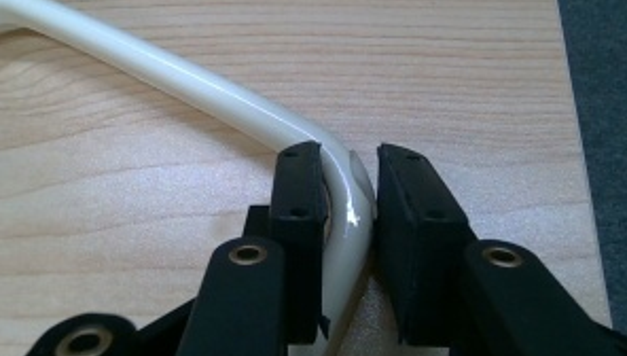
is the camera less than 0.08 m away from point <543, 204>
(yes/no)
No.
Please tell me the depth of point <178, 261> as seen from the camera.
116 mm.
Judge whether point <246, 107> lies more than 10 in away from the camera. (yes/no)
No.
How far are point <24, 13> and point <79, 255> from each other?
79 mm.
